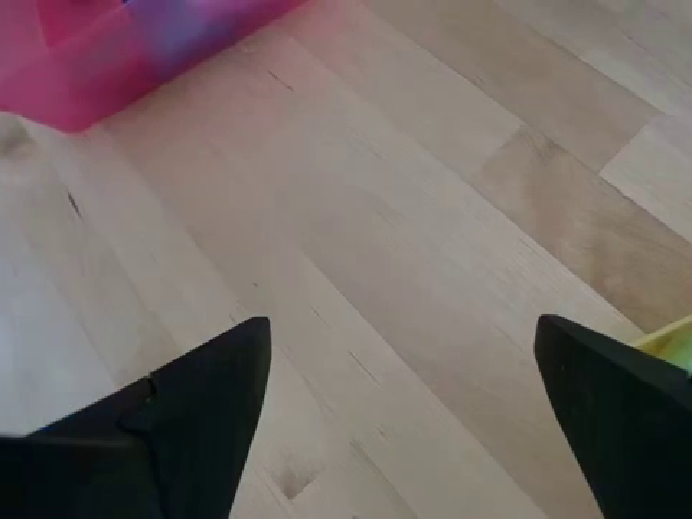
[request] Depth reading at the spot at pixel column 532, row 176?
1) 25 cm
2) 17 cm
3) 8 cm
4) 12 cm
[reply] 1
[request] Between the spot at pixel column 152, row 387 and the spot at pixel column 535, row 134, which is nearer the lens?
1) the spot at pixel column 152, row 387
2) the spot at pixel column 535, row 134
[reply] 1
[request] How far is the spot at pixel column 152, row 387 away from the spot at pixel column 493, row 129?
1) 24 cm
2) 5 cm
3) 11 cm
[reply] 1
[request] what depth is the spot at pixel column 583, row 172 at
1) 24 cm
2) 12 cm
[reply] 1
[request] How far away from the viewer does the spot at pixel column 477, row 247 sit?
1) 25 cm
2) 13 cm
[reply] 1
